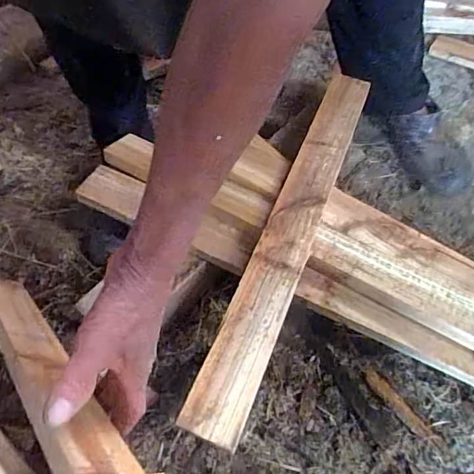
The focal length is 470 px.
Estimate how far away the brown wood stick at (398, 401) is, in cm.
49.5
